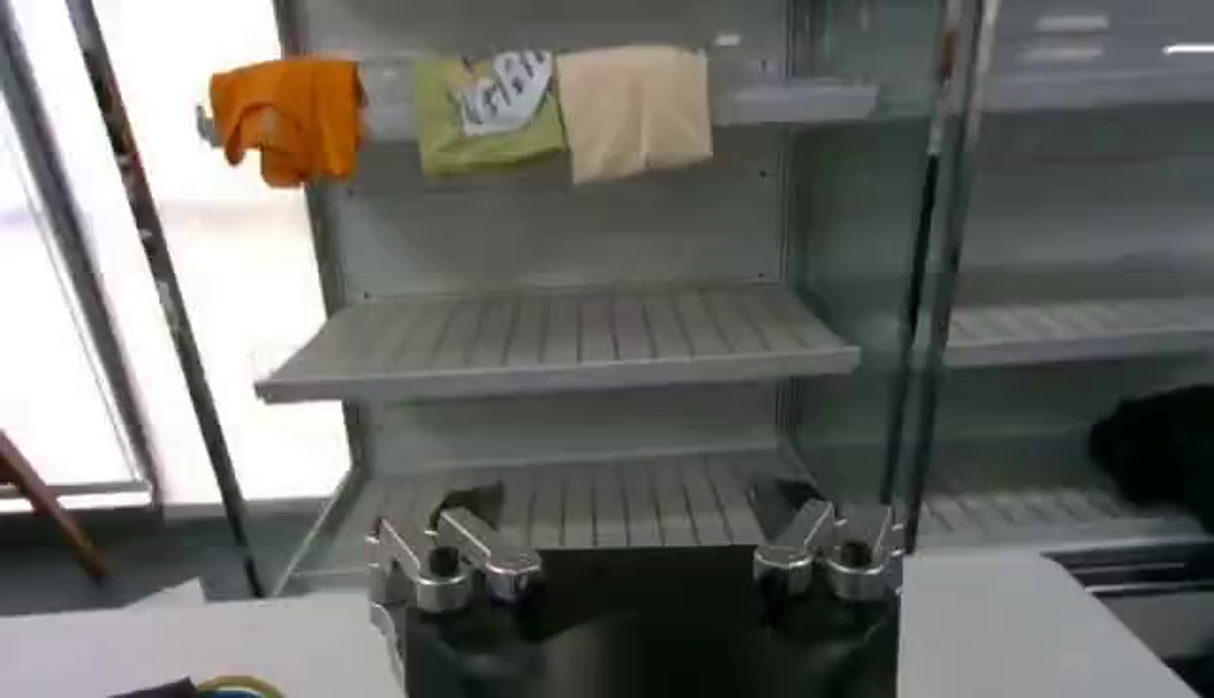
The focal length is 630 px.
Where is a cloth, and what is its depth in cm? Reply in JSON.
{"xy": [285, 103], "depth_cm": 78.4}
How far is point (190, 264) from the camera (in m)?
1.473
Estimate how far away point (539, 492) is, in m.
1.271
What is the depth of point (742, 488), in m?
1.252
